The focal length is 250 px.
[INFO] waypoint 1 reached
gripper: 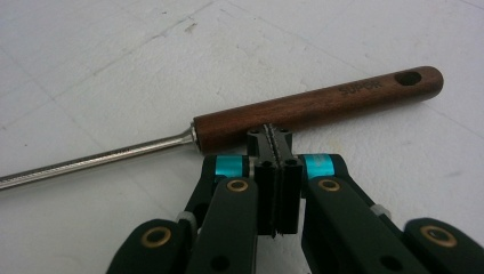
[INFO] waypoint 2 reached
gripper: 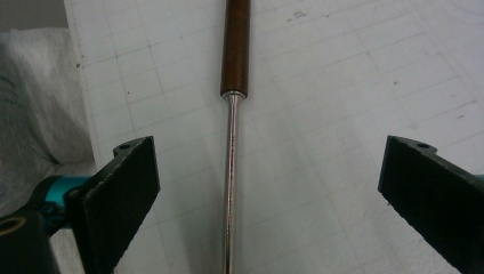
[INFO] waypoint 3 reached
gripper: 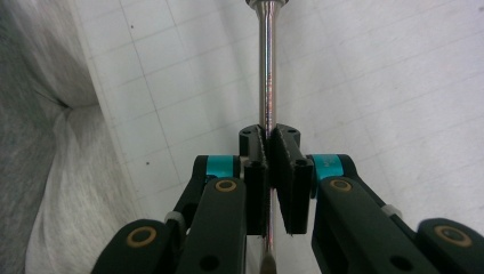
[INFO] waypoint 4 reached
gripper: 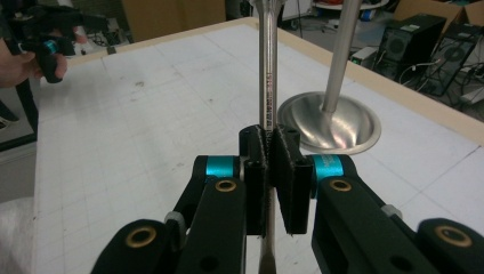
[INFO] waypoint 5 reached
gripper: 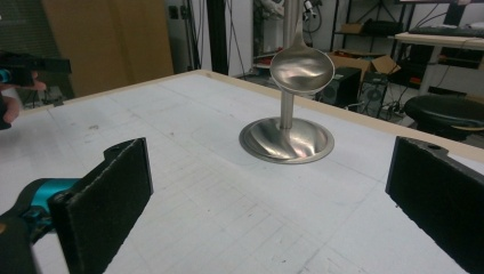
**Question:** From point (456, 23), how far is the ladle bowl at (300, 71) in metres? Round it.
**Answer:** 1.69

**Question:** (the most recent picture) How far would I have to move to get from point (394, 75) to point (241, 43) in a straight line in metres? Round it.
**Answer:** 1.58

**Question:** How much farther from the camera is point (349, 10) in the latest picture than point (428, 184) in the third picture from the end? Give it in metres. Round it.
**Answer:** 2.76

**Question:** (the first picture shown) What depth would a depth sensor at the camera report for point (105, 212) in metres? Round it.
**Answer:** 0.10

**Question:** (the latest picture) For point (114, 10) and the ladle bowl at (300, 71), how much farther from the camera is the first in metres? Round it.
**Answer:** 1.46

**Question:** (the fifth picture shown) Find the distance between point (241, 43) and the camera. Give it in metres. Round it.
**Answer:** 2.58

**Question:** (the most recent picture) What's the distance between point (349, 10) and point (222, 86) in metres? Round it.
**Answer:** 2.92

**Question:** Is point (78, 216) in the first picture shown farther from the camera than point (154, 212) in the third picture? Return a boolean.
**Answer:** false

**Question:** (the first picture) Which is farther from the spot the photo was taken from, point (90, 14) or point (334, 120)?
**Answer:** point (90, 14)

